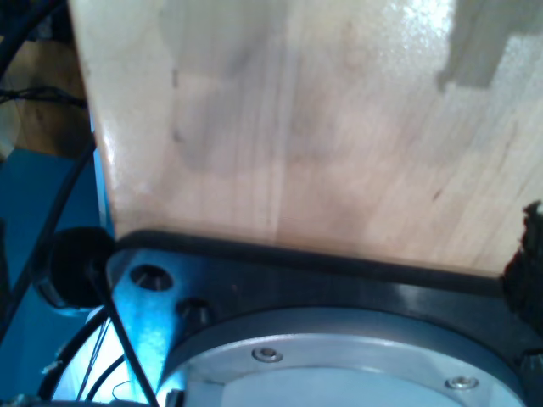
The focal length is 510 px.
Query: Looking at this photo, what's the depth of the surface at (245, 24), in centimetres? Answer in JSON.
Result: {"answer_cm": 9.6}
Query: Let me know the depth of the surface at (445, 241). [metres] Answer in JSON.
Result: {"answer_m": 0.129}
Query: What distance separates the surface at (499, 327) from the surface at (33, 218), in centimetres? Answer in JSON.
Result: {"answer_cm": 124.5}
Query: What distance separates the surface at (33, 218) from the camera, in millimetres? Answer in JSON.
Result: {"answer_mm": 1223}
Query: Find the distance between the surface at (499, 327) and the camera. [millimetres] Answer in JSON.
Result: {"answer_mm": 141}
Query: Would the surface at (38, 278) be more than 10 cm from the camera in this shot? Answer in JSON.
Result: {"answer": true}
